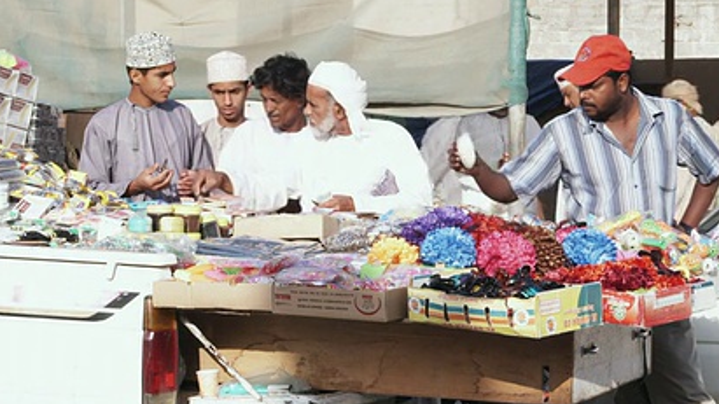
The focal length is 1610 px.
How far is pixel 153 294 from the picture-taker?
18.7 ft

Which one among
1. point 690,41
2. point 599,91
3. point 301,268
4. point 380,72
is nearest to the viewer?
point 301,268

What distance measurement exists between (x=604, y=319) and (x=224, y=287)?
4.27 ft

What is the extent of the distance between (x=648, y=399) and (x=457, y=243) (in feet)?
7.87

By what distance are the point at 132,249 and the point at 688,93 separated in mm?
5792

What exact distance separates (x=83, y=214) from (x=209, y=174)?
1.10 meters

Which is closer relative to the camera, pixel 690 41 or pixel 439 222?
pixel 439 222

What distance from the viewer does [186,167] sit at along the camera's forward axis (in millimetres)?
8314

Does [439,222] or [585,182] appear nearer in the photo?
[439,222]

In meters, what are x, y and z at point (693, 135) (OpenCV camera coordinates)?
(1.43, -0.28, 6.93)

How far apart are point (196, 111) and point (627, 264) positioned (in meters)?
5.70

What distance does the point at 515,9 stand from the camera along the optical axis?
987 cm

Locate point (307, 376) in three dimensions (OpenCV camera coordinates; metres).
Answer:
(-0.19, 0.64, 5.85)

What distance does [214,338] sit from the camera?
19.7ft

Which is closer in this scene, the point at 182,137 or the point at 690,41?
the point at 182,137

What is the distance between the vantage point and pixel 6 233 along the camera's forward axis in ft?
21.2

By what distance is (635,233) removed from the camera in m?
5.91

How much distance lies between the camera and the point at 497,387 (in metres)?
5.51

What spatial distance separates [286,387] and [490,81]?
4472 millimetres

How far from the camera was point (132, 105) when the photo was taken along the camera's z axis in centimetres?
823

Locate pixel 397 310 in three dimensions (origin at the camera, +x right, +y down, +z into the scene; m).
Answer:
(0.12, 0.35, 5.22)

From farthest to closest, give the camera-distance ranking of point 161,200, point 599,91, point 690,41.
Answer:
point 690,41, point 161,200, point 599,91

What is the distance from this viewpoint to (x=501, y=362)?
550 cm
